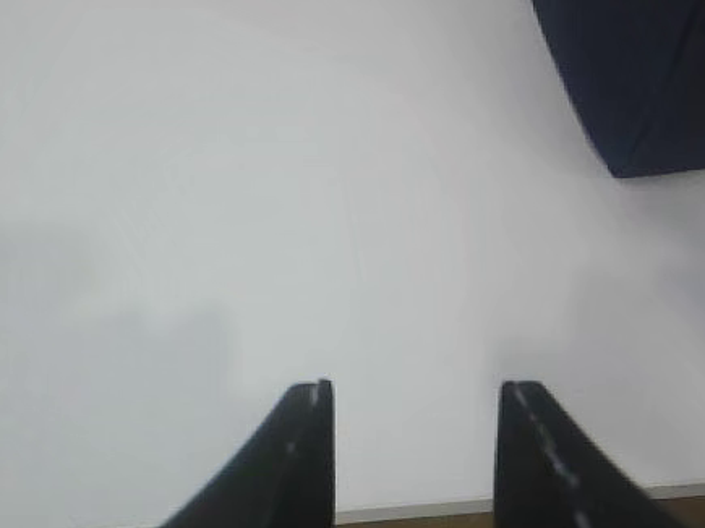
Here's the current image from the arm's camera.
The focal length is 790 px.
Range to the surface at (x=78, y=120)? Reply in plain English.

43.8 centimetres, roughly.

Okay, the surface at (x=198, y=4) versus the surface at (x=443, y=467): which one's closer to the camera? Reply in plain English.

The surface at (x=443, y=467), by the look of it.

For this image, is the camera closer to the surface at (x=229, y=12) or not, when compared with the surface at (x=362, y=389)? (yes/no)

no

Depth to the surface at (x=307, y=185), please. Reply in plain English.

40.8 centimetres from the camera.

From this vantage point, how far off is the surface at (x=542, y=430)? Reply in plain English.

I'd estimate 9.9 centimetres.

